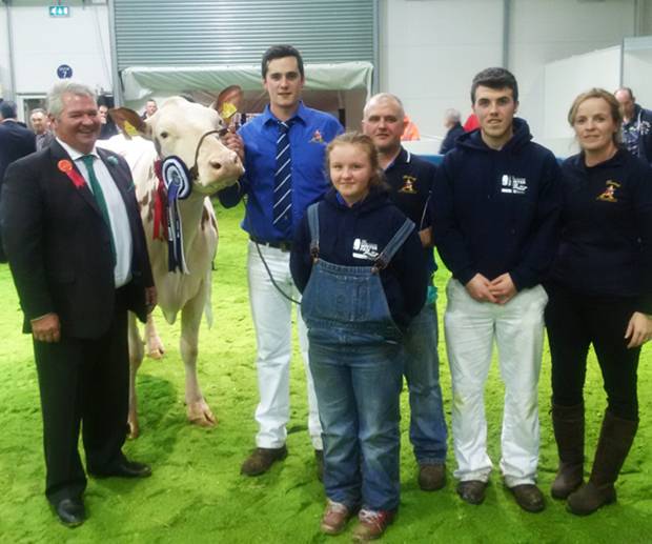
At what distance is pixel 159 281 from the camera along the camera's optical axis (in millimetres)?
4141

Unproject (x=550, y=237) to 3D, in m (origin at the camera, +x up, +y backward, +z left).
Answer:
(0.15, -3.03, -0.94)

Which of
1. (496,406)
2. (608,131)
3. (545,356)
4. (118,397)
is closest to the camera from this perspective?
(608,131)

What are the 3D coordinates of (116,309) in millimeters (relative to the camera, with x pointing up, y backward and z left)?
(-182, -3473, 1010)

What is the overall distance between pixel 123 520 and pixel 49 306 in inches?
40.9

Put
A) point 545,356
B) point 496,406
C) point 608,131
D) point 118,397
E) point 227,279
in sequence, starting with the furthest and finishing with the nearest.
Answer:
point 227,279 > point 545,356 > point 496,406 > point 118,397 > point 608,131

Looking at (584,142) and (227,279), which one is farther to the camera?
(227,279)

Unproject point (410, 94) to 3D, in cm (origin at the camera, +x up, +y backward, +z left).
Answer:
(409, -1661, -195)

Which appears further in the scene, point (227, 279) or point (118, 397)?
point (227, 279)

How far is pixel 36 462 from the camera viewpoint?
3893mm

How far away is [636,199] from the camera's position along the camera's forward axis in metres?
2.95

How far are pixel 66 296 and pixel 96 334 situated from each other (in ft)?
0.70

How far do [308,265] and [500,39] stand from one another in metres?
14.7

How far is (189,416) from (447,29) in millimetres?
13874

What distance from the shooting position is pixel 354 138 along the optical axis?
2865mm

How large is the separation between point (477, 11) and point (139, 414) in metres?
14.0

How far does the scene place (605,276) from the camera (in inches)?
119

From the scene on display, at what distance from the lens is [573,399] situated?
331 centimetres

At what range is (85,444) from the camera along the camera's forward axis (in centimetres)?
367

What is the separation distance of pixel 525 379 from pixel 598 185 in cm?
89

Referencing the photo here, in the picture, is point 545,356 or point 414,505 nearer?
point 414,505

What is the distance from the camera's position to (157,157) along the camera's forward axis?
4020 mm

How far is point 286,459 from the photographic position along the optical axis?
12.6ft
